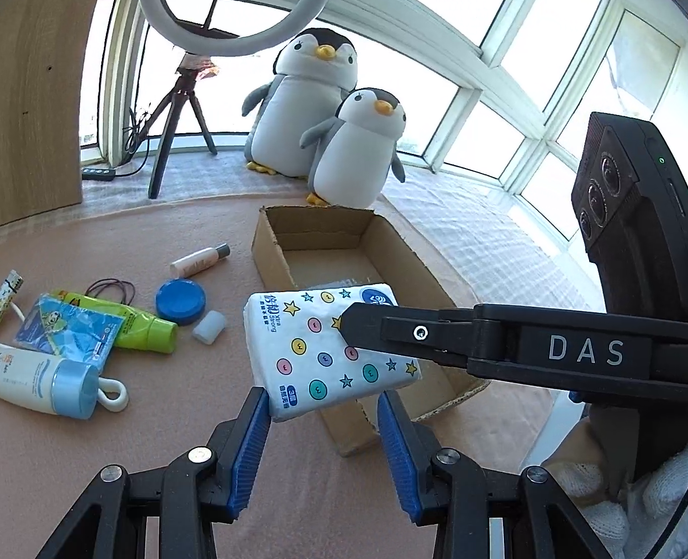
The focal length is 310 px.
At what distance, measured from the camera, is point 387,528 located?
0.191 meters

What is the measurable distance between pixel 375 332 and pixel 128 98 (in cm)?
52.6

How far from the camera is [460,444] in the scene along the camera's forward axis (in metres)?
0.277

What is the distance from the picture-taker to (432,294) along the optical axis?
35.3 centimetres

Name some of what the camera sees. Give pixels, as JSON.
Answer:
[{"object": "pink desk", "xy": [71, 474]}]

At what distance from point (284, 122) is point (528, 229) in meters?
1.013

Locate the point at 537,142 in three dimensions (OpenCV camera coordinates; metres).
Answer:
(0.970, -0.709, 1.227)

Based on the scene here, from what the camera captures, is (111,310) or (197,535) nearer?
(197,535)

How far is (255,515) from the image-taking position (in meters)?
0.169

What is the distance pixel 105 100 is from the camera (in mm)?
319

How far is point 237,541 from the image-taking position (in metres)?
0.149

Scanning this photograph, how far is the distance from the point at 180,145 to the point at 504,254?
0.764 m

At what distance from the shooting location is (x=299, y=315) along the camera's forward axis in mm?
125

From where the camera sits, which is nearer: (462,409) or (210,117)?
(462,409)

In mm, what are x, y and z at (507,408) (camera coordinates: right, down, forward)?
(216, 161, 339)

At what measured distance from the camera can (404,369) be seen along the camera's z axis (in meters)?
0.132

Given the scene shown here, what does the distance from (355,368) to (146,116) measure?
495 mm

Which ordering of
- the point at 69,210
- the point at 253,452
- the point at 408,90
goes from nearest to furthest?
the point at 253,452
the point at 69,210
the point at 408,90
